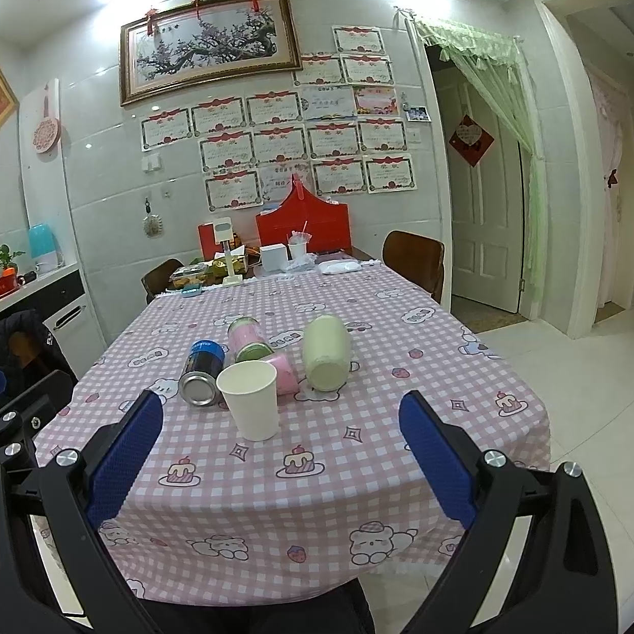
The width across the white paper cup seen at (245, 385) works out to 0.06m.
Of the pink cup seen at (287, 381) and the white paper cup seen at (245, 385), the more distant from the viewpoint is the pink cup.
